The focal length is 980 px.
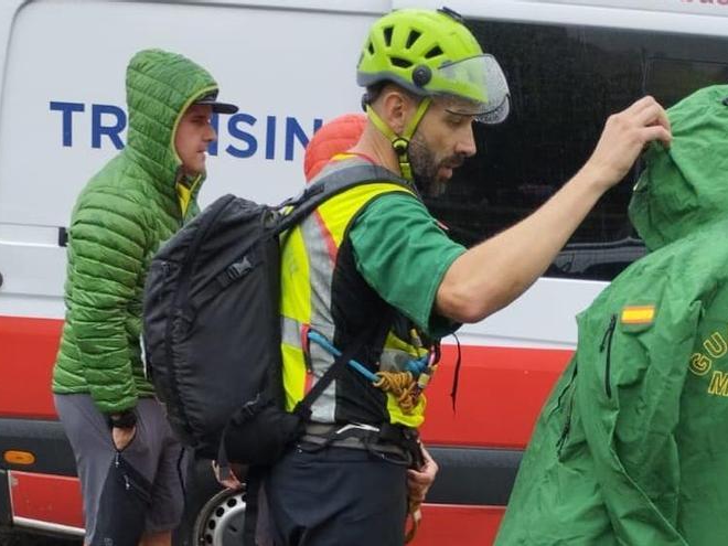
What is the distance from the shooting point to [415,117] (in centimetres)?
180

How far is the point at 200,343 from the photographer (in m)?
1.85

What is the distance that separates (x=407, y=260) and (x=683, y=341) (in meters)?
0.46

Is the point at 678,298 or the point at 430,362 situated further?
the point at 430,362

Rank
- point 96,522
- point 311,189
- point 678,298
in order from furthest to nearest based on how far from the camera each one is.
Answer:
point 96,522, point 311,189, point 678,298

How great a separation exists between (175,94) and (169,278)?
110 centimetres

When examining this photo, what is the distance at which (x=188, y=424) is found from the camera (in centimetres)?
190

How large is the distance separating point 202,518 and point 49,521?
0.56 metres

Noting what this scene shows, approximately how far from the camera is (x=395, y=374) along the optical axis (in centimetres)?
183

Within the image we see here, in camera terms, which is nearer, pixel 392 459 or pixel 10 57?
pixel 392 459

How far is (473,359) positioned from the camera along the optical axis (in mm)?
3434

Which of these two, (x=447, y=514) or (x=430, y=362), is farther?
(x=447, y=514)

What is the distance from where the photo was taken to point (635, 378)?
140 centimetres

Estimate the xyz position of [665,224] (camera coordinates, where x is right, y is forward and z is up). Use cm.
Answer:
(50, 161, 8)

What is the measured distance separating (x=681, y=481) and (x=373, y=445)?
579 millimetres

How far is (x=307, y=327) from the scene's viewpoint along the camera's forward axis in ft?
5.95

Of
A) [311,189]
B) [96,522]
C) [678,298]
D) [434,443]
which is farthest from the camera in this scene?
[434,443]

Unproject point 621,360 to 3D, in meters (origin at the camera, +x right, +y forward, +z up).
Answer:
(0.37, 1.41, -0.13)

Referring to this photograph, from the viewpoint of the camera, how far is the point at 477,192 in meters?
3.43

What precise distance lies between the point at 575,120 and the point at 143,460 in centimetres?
182

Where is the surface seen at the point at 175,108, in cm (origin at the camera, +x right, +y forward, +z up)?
(-54, 287, 48)

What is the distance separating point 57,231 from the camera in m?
3.44

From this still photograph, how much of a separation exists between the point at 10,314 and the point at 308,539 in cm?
203
